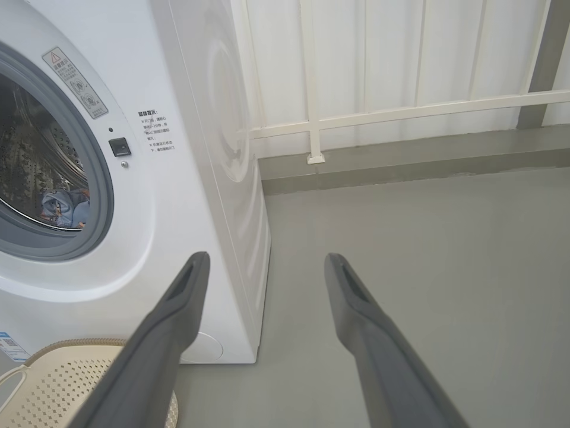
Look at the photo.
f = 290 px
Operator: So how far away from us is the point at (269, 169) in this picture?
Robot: The depth is 1.333 meters.
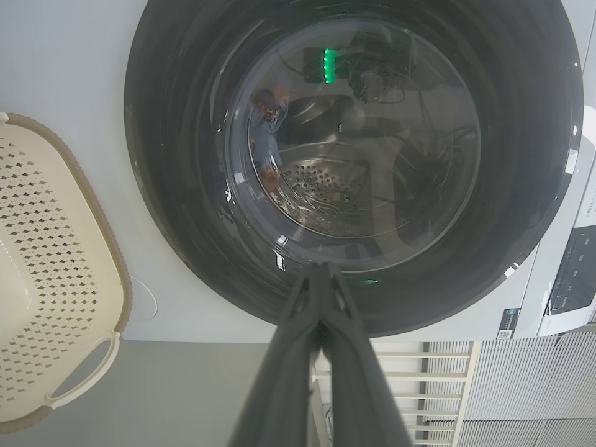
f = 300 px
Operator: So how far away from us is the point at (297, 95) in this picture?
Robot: The depth is 0.384 meters.
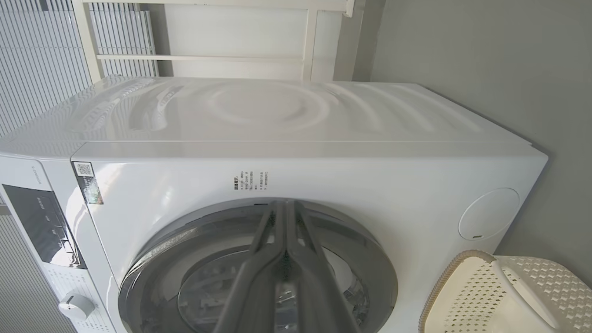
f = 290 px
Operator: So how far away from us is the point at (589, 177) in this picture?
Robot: The depth is 0.419 meters.
